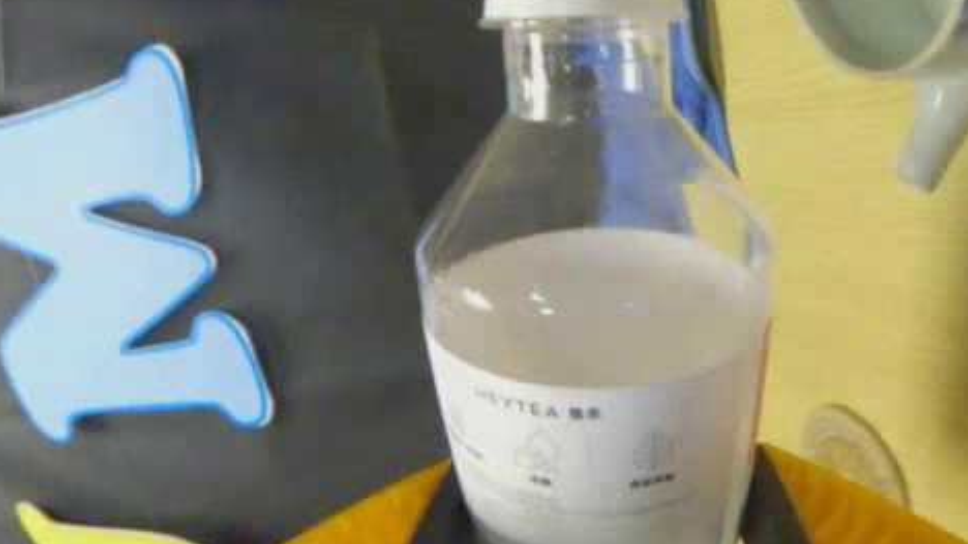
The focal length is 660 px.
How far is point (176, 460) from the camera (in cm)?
49.9
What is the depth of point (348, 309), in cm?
53.8
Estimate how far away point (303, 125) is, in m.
0.522
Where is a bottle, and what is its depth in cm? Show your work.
Position in the image: (596, 253)
Opposite edges: (423, 295), (766, 307)
Size in pixels = √((766 − 423)² + (307 − 295)²) = 343 px
Actual size ≈ 5.4 cm
Depth = focal length × actual size ÷ size in pixels = 660 × 5.4 ÷ 343 = 10.4 cm
